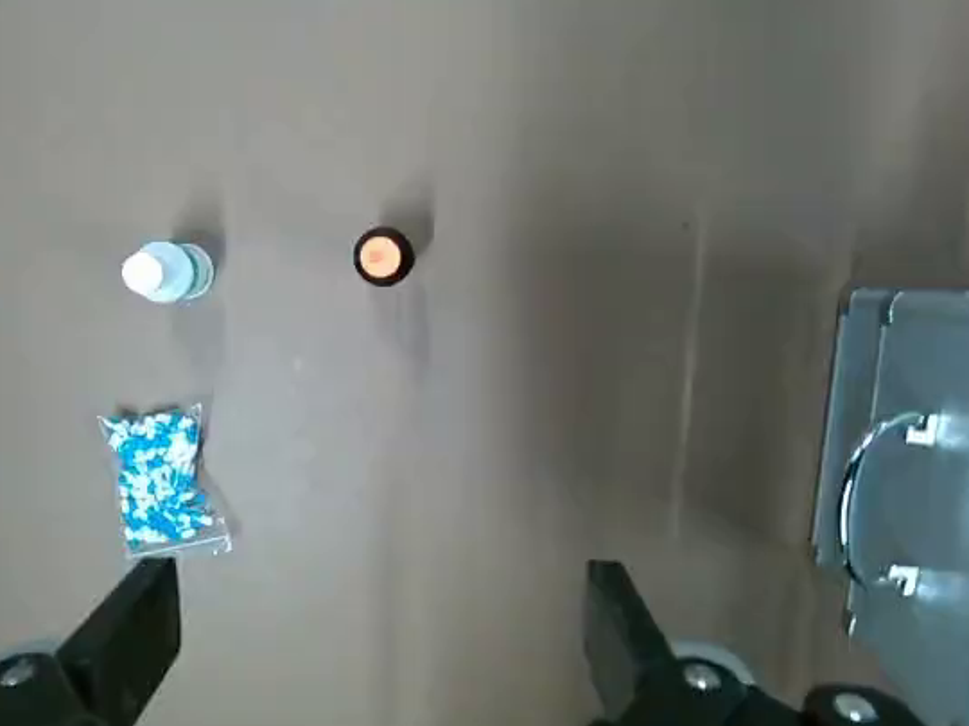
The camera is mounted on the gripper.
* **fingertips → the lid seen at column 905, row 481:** 42.0 cm
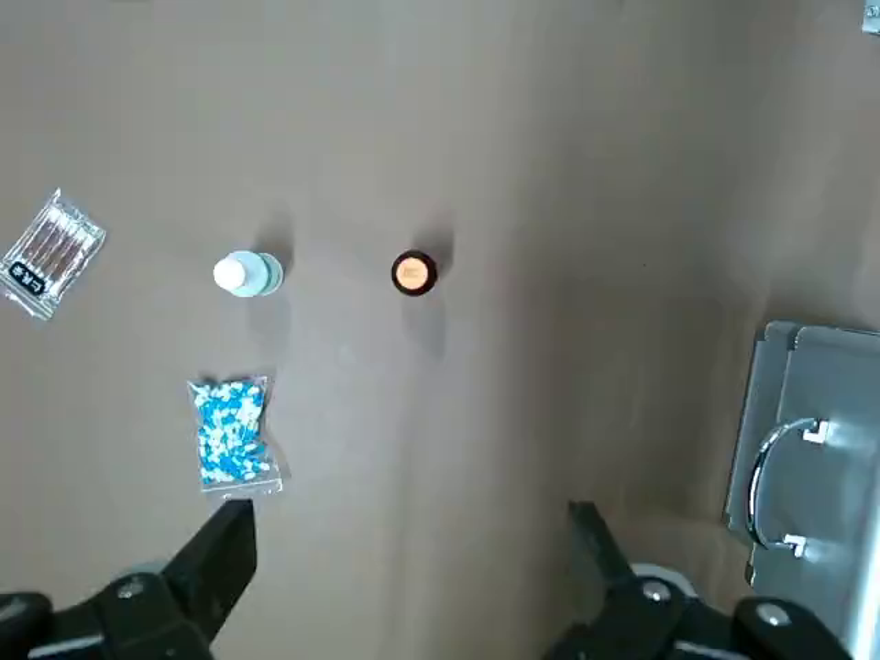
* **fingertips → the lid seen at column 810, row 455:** 41.2 cm
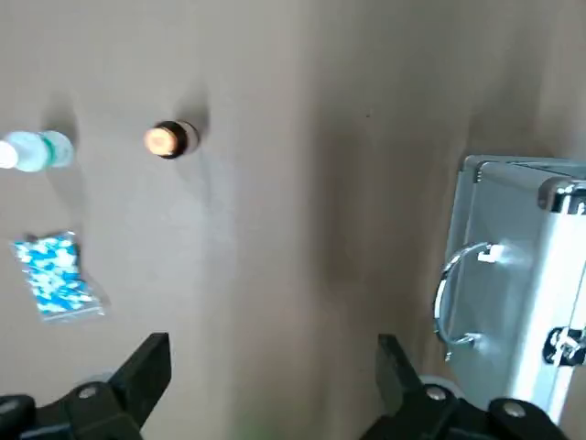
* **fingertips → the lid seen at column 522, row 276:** 24.2 cm
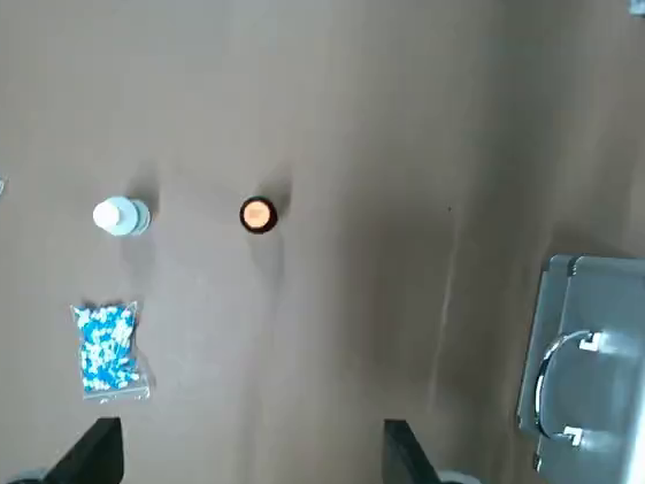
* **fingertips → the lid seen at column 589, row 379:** 41.0 cm
